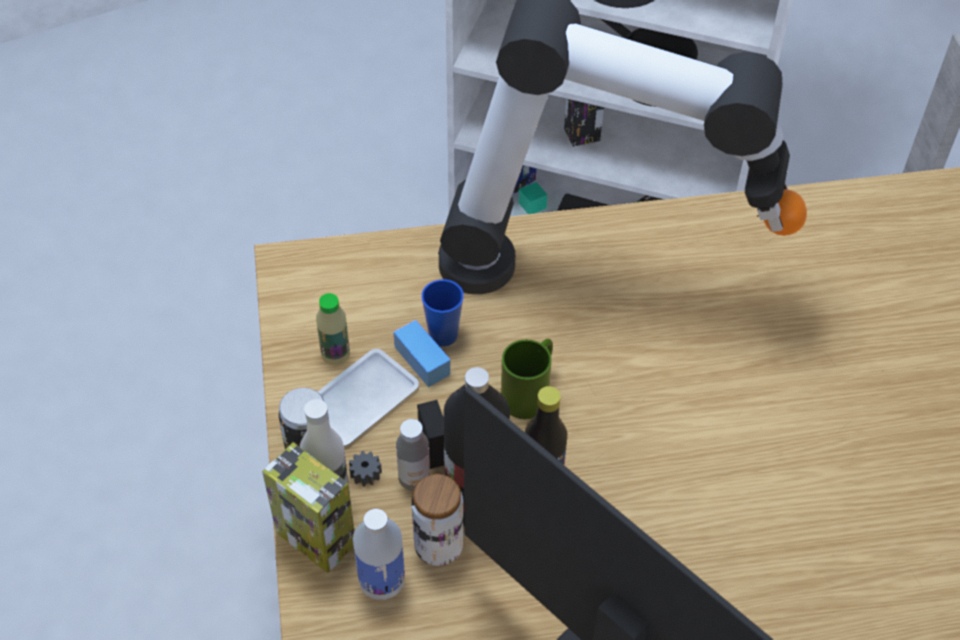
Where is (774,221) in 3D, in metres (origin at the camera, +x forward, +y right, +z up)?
(1.939, 0.423, 0.141)

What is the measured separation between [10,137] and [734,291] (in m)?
2.290

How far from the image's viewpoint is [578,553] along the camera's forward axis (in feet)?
5.173

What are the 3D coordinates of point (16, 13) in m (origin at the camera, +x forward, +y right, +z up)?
(3.867, -1.328, 0.878)

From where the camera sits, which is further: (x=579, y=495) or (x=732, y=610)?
(x=579, y=495)

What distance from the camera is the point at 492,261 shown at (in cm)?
213.6

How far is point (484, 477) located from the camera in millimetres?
1653

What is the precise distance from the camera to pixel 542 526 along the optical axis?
160.9 cm

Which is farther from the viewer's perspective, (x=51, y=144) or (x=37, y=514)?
(x=51, y=144)

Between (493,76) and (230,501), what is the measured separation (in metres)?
1.129

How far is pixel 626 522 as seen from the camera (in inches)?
56.86

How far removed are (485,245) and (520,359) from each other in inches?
7.65

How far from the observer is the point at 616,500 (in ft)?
6.448

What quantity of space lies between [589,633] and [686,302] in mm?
684

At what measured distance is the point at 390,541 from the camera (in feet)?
5.818

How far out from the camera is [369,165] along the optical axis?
3624 mm
